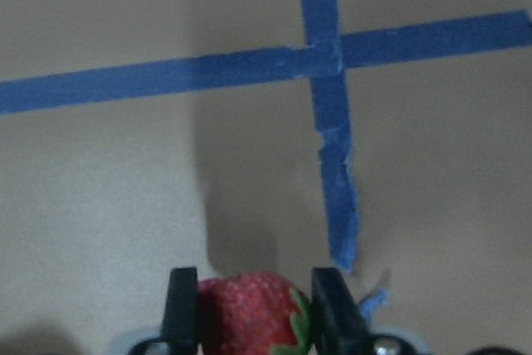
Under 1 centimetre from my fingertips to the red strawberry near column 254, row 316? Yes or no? no
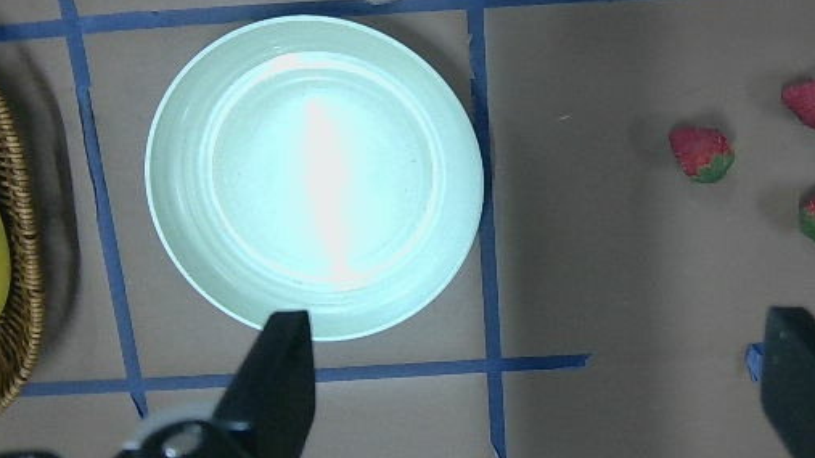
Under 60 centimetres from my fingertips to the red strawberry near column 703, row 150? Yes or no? yes
